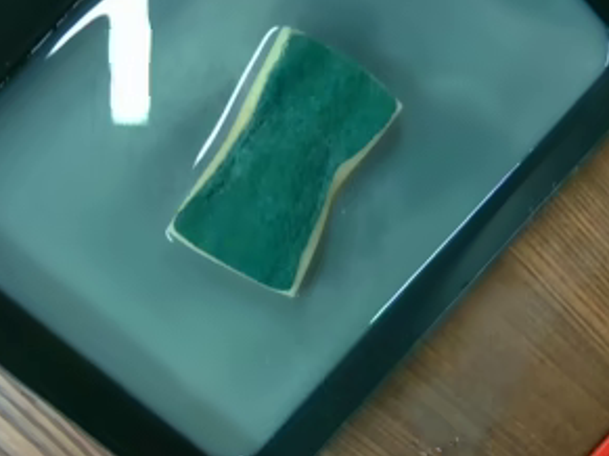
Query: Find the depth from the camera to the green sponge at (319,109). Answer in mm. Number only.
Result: 249
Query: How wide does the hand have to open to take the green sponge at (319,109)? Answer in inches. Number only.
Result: 1.8
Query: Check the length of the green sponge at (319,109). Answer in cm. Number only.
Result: 8.8
